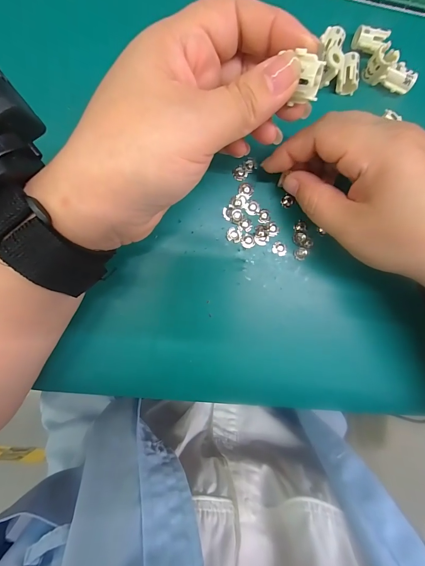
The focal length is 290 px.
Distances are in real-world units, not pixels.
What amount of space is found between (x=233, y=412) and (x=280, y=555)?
0.419 feet

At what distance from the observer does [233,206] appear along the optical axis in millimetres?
204

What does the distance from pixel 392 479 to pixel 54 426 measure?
83.9 centimetres

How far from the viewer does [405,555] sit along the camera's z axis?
160 mm

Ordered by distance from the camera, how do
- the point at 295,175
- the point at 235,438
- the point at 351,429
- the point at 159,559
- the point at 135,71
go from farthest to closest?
the point at 351,429 → the point at 235,438 → the point at 295,175 → the point at 159,559 → the point at 135,71

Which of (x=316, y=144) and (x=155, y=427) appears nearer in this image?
(x=316, y=144)

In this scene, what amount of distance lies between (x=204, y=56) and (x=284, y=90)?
37 millimetres

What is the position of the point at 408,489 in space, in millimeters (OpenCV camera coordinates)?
(482, 507, 700)

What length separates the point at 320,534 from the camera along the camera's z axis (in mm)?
166

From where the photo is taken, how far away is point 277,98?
0.125 metres

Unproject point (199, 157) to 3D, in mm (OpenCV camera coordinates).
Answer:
(-5, -52, 119)

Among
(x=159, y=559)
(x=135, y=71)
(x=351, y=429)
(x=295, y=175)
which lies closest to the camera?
(x=135, y=71)

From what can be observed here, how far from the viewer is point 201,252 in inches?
8.10

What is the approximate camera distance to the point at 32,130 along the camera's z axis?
4.94 inches

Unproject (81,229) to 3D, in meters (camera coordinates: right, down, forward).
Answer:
(-0.056, -0.023, 0.124)

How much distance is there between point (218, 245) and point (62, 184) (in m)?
0.111

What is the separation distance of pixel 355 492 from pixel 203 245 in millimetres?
196

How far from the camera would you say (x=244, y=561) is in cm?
15.7

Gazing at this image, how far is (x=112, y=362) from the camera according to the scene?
9.51 inches

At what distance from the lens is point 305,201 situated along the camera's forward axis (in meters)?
0.179

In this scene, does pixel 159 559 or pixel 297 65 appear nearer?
pixel 297 65

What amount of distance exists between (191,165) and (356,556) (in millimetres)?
224

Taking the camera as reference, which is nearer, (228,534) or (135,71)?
(135,71)
